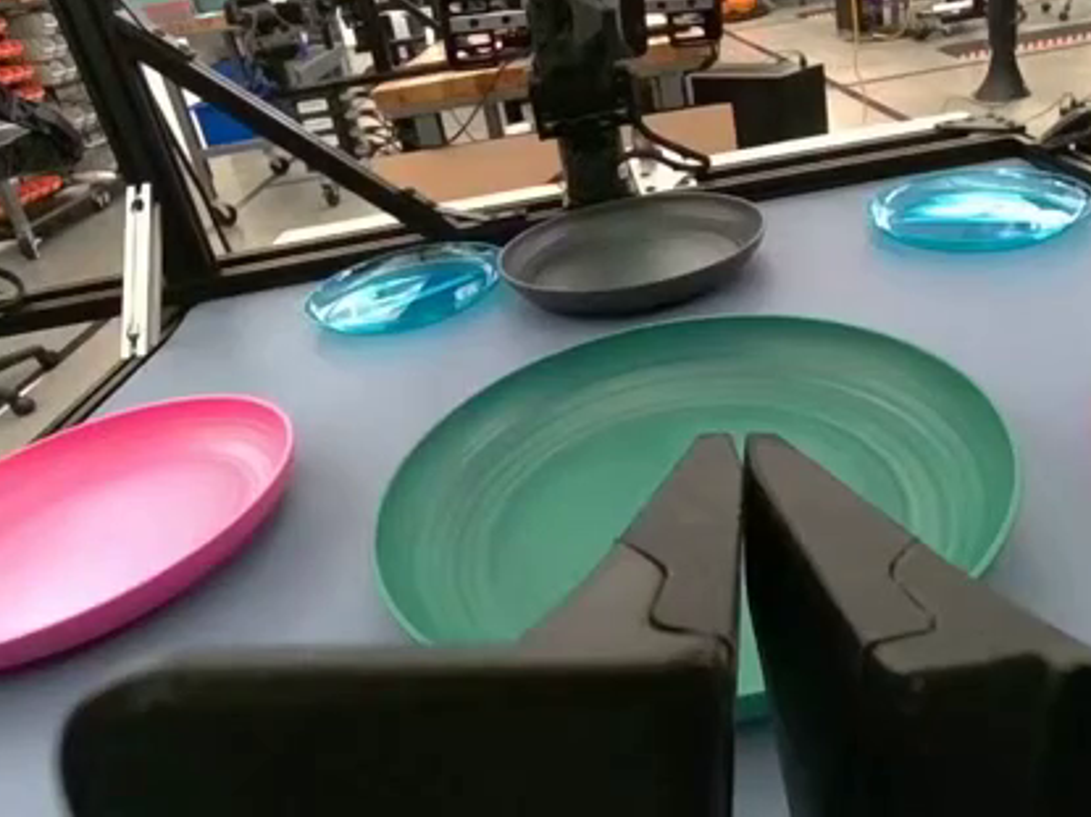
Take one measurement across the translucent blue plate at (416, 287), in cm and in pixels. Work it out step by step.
Real span ≈ 14.9 cm
Edges: (309, 312), (499, 268)
Apparent span = √((499 - 309)² + (312 - 268)²) = 195 px
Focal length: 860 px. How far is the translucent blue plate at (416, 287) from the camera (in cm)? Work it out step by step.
Depth = focal length · real span / apparent span = 860 · 14.9 / 195 = 65.7 cm
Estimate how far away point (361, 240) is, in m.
0.802
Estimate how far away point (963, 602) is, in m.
0.065
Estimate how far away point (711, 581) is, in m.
0.068
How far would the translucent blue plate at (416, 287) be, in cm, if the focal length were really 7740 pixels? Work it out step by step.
Depth = focal length · real span / apparent span = 7740 · 14.9 / 195 = 591.4 cm
